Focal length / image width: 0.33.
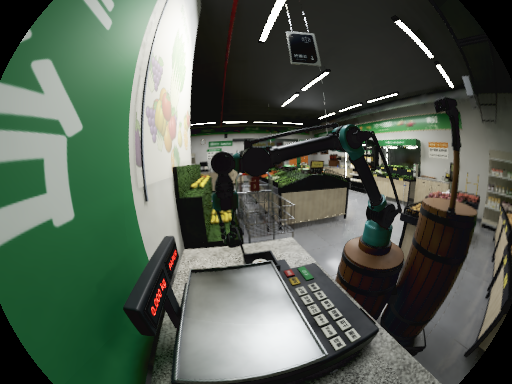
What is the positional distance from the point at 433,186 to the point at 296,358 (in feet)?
16.902

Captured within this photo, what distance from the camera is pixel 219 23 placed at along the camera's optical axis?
55.93 inches

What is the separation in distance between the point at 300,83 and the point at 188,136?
3645 mm

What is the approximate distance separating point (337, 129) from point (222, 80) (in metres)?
3.793

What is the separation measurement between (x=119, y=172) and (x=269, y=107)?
20.546 ft

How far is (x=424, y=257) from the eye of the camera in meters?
0.466

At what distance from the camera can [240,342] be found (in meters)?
0.235

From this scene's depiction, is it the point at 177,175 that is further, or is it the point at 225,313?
the point at 177,175

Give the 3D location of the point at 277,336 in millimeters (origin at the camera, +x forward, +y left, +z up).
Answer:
(247, -43, -289)

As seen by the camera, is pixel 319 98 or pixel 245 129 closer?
pixel 319 98

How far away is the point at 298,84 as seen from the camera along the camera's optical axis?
11.899 feet

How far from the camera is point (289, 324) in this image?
27.6 cm

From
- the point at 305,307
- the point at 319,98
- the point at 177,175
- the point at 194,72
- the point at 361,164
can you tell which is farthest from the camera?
the point at 319,98

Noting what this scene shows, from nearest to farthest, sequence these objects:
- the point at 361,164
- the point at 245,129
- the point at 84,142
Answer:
the point at 84,142, the point at 361,164, the point at 245,129

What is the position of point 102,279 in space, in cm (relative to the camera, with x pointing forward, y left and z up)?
(19.3, 29.2, -16.7)

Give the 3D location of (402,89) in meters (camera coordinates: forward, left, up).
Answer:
(2.605, -3.831, 2.681)

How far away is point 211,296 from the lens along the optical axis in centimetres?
36.9

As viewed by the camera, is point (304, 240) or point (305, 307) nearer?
point (305, 307)

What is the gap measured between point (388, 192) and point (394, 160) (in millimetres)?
1287

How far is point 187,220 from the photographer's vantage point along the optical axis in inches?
34.36

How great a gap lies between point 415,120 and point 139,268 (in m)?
6.438

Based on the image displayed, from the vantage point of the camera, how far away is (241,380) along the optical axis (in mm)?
146

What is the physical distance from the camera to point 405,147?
149.51 inches
